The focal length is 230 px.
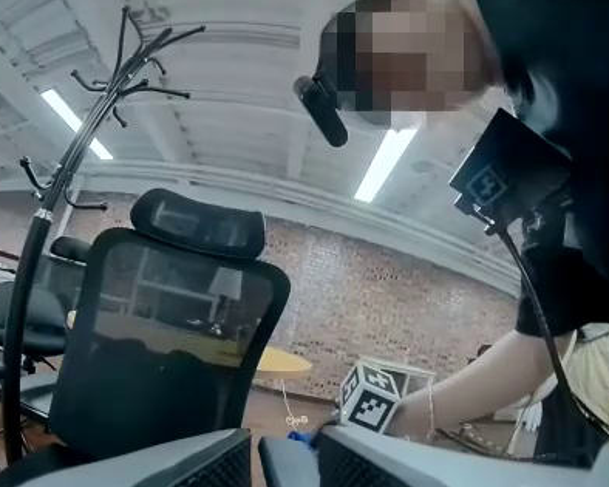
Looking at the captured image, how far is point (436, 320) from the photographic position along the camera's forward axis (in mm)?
2802

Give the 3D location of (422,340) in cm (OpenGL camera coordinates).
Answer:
(157.4, -118.2, -269.1)

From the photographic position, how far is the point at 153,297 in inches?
17.48

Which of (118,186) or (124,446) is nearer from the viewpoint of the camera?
(124,446)

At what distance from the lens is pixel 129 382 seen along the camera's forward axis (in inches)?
13.22

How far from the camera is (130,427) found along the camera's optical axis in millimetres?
294

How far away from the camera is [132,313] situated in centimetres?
41.0

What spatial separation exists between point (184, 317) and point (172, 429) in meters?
0.25

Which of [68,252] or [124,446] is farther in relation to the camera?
[68,252]

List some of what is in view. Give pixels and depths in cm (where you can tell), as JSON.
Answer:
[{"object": "chair", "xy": [172, 325], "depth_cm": 43.1}, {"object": "coat stand", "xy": [93, 118]}]

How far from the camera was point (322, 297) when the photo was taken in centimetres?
268.0

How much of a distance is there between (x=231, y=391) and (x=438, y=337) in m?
3.16

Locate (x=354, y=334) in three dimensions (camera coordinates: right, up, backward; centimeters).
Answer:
(62.0, -106.0, -259.8)

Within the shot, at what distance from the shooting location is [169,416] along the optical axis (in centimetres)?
33.6

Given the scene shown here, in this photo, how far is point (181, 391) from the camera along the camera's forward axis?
1.211 feet

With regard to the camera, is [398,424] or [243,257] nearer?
[398,424]

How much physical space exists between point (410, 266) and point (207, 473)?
129.77 inches

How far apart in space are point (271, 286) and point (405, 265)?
2.84m
